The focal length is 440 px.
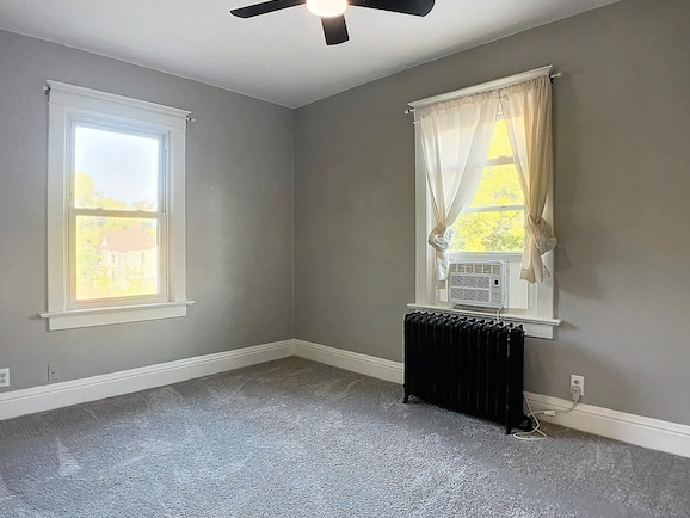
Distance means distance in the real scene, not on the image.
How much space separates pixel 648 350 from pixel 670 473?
68 centimetres

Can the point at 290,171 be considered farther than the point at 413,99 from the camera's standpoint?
Yes

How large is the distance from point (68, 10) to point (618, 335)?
4.09 m

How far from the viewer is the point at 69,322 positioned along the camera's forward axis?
10.9 ft

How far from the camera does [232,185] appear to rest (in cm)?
436

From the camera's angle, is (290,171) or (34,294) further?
(290,171)

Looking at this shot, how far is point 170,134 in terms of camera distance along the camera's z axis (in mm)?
3882

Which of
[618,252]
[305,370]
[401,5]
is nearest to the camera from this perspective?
[401,5]

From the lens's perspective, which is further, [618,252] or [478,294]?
[478,294]

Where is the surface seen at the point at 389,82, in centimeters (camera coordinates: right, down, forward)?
(40, -159, 398)

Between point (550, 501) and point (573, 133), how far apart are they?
2.22 metres

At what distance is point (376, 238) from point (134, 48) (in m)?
2.53

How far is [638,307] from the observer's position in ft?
9.05

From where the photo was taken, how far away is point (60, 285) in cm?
327

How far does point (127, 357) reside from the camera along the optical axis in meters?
3.65

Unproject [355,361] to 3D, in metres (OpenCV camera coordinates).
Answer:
(0.10, 0.99, 4.29)

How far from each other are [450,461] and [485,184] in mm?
1984

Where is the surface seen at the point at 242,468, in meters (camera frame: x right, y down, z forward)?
(-0.56, 1.15, 2.40)

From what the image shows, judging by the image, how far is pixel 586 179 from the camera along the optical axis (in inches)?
115

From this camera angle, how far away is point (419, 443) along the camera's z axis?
2741 millimetres

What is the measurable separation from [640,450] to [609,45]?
2486 mm

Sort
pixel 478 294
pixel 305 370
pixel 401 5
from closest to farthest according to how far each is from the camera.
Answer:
1. pixel 401 5
2. pixel 478 294
3. pixel 305 370

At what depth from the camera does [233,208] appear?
4.38m
